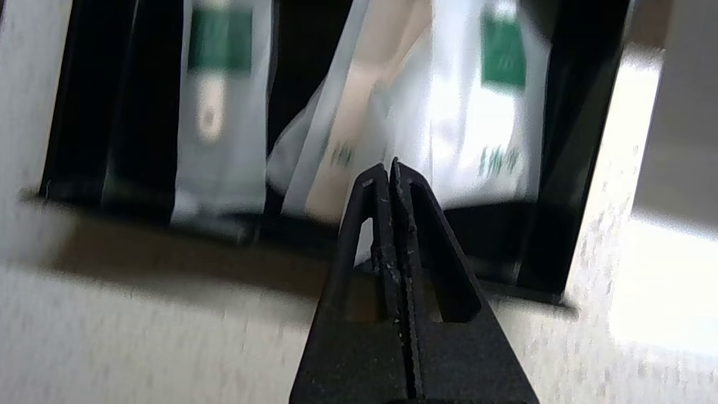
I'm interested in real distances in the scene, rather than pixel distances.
[request] How far is the spot at (587, 237) away from the spot at (280, 74)?
[reply] 16.8 centimetres
[request] Estimate the camera's range to the box at (576, 156).
[reply] 18.5 centimetres
[request] What is the true 3D distance from the spot at (114, 353) to the spot at (148, 190)?
[reply] 8.1 centimetres
[request] Say the depth of the spot at (280, 74).
[reply] 20.7 centimetres
